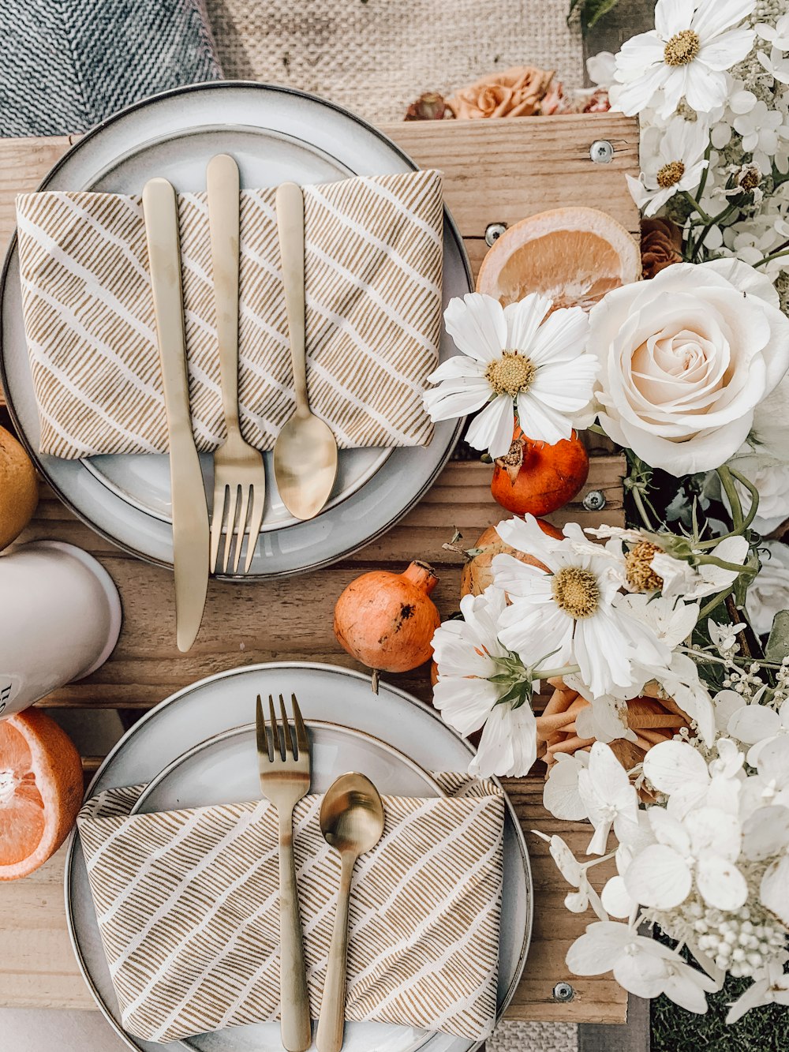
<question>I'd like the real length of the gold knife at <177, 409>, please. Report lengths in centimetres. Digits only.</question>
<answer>24.0</answer>
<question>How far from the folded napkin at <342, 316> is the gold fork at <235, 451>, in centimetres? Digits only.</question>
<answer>8.8</answer>
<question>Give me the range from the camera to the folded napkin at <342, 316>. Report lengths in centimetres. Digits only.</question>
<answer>52.2</answer>
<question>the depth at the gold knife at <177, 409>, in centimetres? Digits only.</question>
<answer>52.6</answer>
